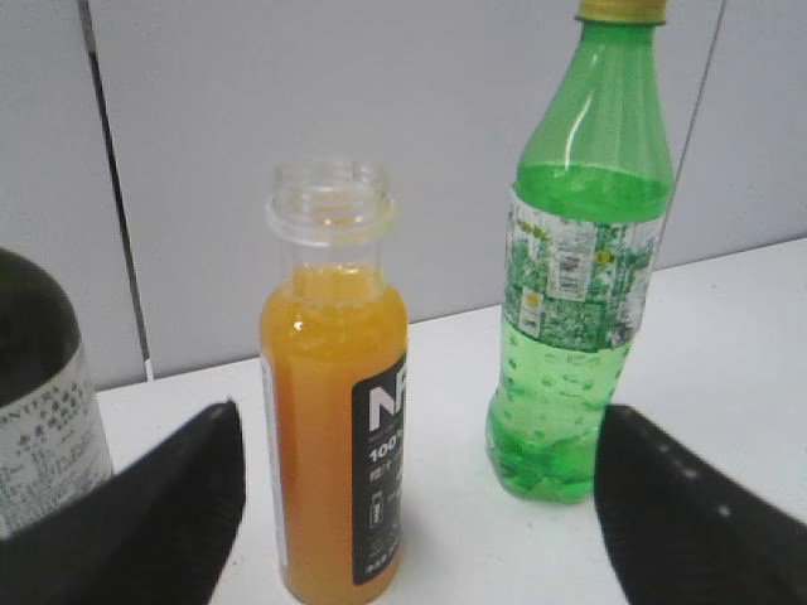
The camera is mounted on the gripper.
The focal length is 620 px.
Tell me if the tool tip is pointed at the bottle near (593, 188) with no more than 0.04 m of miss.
nope

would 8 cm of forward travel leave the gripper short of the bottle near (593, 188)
yep

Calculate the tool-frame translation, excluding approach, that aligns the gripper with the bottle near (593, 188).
right 0.067 m; up 0.025 m

